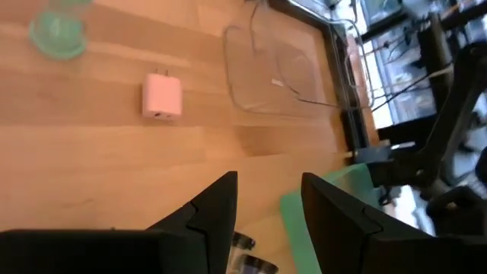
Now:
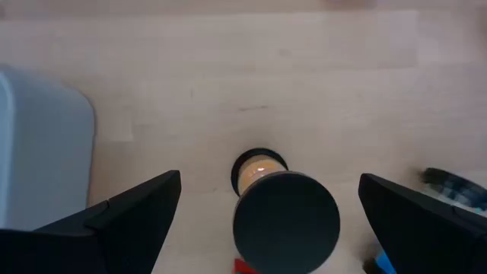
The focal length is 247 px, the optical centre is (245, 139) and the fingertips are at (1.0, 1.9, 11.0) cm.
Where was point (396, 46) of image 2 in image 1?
[191, 149]
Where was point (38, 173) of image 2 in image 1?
out of view
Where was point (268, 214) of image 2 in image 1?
out of view
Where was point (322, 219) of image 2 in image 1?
out of view
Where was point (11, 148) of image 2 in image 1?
out of view
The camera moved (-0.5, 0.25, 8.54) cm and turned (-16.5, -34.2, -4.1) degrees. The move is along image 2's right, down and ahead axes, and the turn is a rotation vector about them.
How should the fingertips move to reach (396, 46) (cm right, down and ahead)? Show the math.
In image 1: (191, 149)
Lens distortion: small
With the camera's turn undone = (191, 149) rotated by (16.5, 34.2, 4.1) degrees = (348, 74)
Parallax in x = 348 - 396 = -48 px
Pixels from centre = 348 - 245 = 103 px
Depth = (focal length * move right - pixels from centre * move ahead) / parallax = (247 * (-0.5) - 103 * 8.54) / (-48) = (-123.5 - 879.62) / (-48) = -1003.12 / (-48) = 20.9 cm
Right of the camera ~ 13.0 cm
Down from the camera ~ -8.0 cm
Offset = (right, down, depth) - fingertips = (13.0, -8.0, 20.9) - (1.0, 1.9, 11.0) = (12.0, -9.9, 9.9) cm
If I closed now, would that point be between the fingertips? no
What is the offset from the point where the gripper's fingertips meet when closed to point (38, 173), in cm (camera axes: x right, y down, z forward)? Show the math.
In image 1: out of view, so can't triangulate
Estimated depth ~ 12.8 cm
Right of the camera ~ -10.9 cm
Down from the camera ~ 1.8 cm
Offset = (right, down, depth) - fingertips = (-10.9, 1.8, 12.8) - (1.0, 1.9, 11.0) = (-11.9, -0.1, 1.8) cm
If I closed now, would that point be between the fingertips? no
